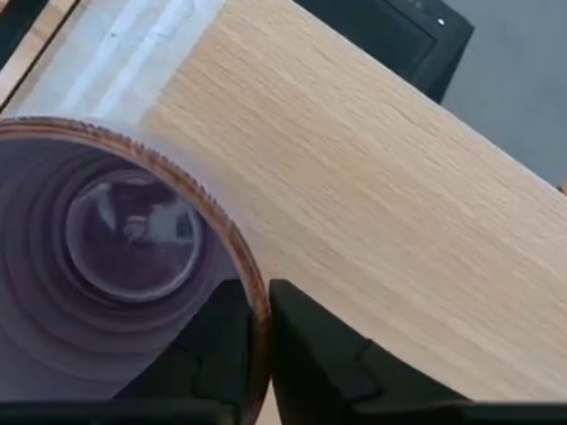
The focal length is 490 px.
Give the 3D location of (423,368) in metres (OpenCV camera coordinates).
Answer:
(0.057, 0.065, 0.215)

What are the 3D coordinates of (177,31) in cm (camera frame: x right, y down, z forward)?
(-4.4, -7.5, 20.0)

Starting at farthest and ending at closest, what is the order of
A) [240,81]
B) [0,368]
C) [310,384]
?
1. [240,81]
2. [0,368]
3. [310,384]

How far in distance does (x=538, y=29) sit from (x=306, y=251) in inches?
55.20

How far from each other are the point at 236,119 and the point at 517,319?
144mm

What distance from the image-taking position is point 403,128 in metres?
0.212

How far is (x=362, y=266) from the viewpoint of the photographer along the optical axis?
0.691 ft

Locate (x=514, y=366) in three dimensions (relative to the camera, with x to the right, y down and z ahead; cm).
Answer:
(9.6, 6.5, 21.9)

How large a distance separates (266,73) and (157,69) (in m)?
0.045

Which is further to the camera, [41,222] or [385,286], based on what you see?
[385,286]

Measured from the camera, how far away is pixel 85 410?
0.034 metres

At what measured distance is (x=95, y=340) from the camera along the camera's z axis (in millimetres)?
143

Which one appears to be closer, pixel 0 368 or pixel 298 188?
pixel 0 368

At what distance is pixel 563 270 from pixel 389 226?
0.075 meters

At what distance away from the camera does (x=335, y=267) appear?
209mm

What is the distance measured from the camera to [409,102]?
0.212 m

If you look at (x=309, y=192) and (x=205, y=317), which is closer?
(x=205, y=317)

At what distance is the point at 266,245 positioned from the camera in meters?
0.206

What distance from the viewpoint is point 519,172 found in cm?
21.9

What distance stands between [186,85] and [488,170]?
0.130m

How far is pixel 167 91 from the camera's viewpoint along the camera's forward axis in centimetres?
20.0

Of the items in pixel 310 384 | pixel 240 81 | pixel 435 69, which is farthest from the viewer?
pixel 435 69

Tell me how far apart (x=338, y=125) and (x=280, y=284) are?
4.63 inches
